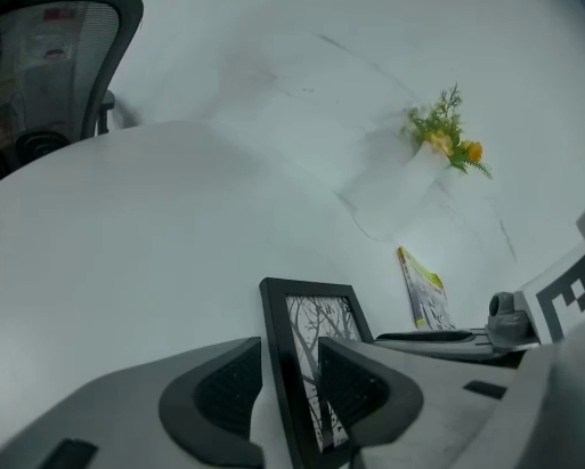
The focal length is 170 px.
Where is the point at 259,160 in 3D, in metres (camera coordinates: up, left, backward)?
(0.155, 0.068, -0.344)

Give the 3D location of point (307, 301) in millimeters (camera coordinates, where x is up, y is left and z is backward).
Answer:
(-59, -13, -143)

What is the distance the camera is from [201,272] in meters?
0.121

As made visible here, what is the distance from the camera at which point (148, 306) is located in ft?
0.274

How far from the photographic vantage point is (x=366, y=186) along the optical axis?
0.436 meters

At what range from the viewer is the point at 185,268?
116 mm

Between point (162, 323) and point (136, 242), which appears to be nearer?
point (162, 323)

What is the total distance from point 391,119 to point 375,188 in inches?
6.93

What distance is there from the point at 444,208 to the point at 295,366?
545mm

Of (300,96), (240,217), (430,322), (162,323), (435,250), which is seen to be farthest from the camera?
(435,250)

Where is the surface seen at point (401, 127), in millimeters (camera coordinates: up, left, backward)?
(261, -257, -341)

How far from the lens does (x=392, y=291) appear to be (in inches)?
10.31

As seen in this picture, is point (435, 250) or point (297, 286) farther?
point (435, 250)

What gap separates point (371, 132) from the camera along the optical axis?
36.9 centimetres

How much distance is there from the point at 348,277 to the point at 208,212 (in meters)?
0.188

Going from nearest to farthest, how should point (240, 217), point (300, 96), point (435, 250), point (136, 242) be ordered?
point (136, 242)
point (240, 217)
point (300, 96)
point (435, 250)

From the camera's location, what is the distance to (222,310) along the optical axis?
10.9 centimetres

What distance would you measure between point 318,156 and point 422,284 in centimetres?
40.4

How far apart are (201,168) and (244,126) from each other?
28.9 centimetres

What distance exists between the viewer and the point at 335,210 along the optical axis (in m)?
0.369

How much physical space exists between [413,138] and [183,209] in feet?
1.574

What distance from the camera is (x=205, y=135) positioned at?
0.314m

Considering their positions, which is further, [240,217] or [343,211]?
[343,211]
